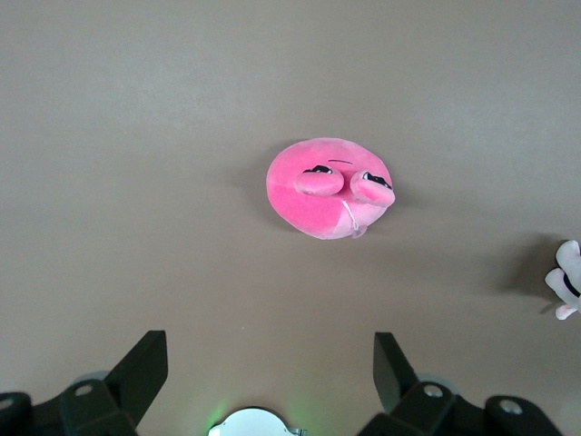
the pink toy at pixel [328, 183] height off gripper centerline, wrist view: 85 mm up
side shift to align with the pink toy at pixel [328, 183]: 51 mm right
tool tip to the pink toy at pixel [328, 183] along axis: 262 mm
